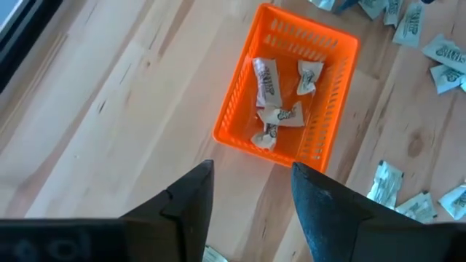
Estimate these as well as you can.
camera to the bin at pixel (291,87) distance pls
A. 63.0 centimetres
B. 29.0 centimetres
B

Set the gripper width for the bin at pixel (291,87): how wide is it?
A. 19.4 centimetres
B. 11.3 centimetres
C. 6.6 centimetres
B

